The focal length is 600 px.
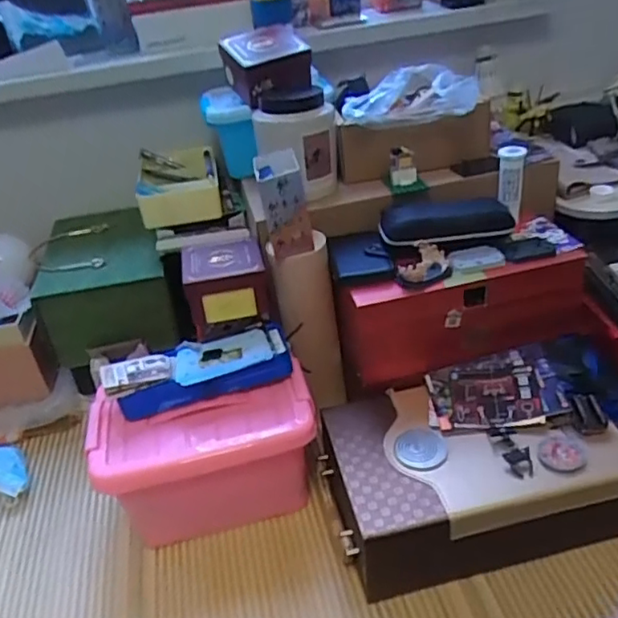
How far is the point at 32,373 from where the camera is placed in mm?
908

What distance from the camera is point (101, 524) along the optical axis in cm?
75.6

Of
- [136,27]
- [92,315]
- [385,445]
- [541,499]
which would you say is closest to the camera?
[541,499]

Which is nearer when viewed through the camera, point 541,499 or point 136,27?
point 541,499

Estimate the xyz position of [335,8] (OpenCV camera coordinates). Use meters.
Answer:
(0.047, -0.542, 1.082)

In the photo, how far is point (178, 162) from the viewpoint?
107.1 centimetres

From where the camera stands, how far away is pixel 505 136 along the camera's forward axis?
35.74 inches

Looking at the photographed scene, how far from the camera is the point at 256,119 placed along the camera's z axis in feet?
2.618

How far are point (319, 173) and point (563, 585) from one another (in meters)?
0.561

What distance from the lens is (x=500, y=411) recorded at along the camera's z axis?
68.9 centimetres

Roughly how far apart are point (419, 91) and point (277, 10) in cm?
30.2

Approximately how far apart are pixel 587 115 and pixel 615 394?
0.526 m

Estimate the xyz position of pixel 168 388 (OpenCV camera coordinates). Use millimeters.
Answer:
(-166, 94, 705)

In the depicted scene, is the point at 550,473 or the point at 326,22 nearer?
the point at 550,473

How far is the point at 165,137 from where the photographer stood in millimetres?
1052

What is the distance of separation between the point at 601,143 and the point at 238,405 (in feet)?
2.172

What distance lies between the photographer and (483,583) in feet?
2.152

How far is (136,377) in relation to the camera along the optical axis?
2.350 feet

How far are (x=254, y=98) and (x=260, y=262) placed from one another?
0.850ft

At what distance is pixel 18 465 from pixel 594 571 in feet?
2.424

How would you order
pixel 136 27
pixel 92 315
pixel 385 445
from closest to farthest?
pixel 385 445
pixel 92 315
pixel 136 27

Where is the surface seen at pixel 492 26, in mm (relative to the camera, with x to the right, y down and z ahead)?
(296, -457, 969)

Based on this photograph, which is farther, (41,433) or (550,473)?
(41,433)
